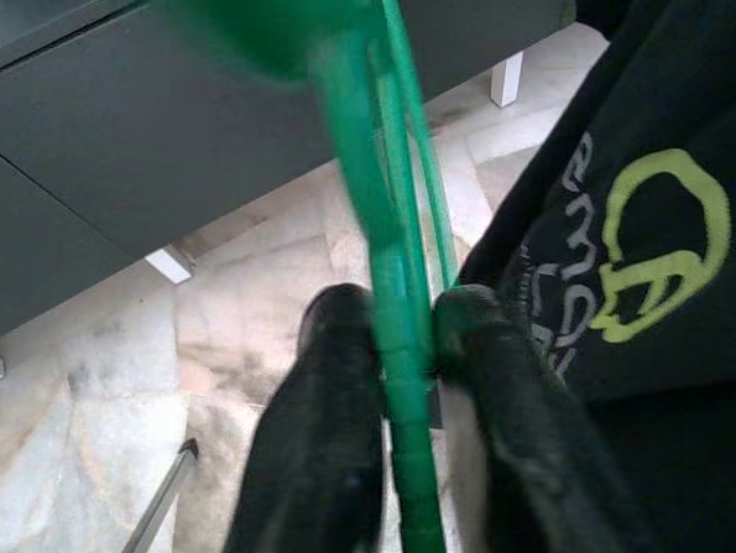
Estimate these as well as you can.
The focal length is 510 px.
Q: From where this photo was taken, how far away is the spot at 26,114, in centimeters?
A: 48.0 cm
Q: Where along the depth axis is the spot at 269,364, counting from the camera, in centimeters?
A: 86.7 cm
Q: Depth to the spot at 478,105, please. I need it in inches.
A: 39.4 in
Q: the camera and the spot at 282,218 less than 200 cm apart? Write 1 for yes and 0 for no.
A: 1
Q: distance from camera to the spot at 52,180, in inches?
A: 21.9 in
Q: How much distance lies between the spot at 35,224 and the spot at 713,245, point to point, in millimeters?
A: 672 mm
